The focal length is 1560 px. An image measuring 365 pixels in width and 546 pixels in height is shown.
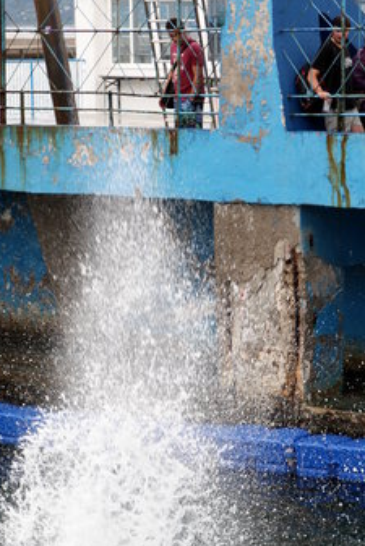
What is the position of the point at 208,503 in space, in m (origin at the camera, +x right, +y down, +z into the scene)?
(0.19, 1.73, 11.72)

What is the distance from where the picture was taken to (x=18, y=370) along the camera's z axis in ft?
47.4

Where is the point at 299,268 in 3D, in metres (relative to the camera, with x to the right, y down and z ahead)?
(0.93, -0.04, 12.47)

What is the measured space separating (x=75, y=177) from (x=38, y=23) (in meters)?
1.65

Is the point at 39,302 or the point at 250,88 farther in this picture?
the point at 39,302

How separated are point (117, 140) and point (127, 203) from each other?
100 cm

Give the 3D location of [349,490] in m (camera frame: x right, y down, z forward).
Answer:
(1.28, 1.66, 11.88)

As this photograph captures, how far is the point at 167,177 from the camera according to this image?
12937mm

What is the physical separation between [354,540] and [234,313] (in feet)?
8.47

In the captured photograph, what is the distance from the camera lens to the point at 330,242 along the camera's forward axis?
12709mm

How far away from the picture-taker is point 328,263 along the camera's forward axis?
1270 centimetres

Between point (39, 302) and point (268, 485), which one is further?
point (39, 302)

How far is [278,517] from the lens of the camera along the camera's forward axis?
448 inches

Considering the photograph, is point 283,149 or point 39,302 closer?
point 283,149

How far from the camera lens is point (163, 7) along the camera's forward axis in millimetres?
24217

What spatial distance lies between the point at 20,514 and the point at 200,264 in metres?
3.51

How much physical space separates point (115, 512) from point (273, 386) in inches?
94.1

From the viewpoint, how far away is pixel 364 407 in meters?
12.7

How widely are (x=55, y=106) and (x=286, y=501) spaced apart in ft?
15.5

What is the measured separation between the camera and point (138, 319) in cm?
1437

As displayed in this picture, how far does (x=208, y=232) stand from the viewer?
14200 millimetres
